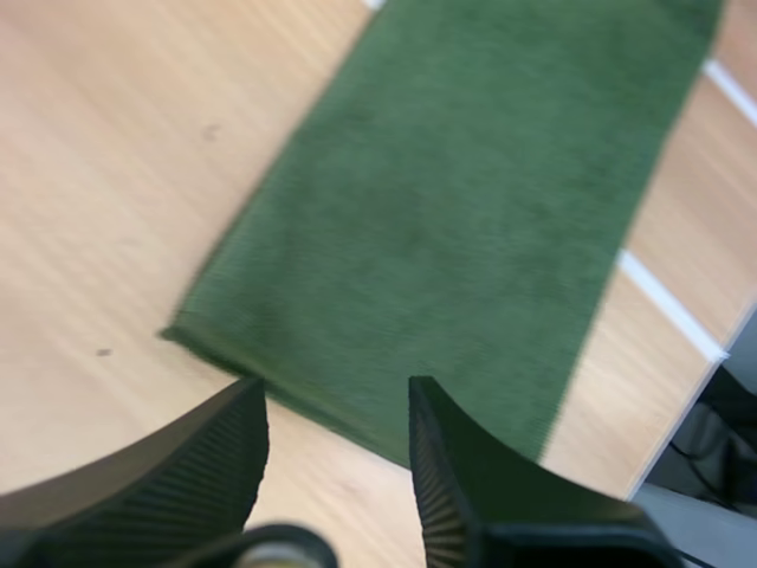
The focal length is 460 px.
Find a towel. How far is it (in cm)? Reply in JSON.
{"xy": [473, 226], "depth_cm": 25.7}
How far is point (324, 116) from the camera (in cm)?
24.6
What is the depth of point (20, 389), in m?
0.196
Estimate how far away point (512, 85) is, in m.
0.275
